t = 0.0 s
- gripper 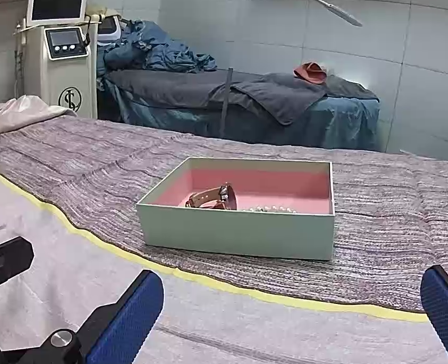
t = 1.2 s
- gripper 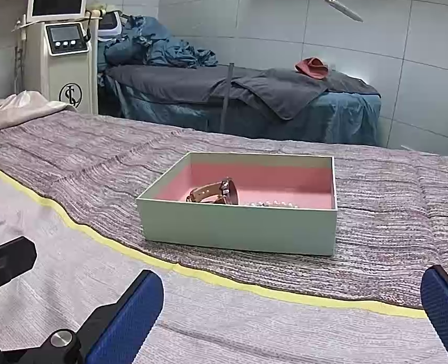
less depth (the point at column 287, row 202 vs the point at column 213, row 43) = point at column 287, row 202
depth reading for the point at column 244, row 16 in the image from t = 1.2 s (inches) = 75
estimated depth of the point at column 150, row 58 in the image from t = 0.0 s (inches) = 76
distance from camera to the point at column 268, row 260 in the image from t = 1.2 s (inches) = 11
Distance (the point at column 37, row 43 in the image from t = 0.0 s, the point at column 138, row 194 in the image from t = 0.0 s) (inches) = 52
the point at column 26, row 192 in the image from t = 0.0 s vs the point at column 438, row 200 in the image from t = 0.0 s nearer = point at column 438, row 200 in the image from t = 0.0 s
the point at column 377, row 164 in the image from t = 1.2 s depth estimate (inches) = 18
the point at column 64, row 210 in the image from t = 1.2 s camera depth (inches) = 15
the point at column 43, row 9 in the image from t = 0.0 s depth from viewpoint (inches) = 51
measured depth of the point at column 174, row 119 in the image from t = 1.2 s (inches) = 55
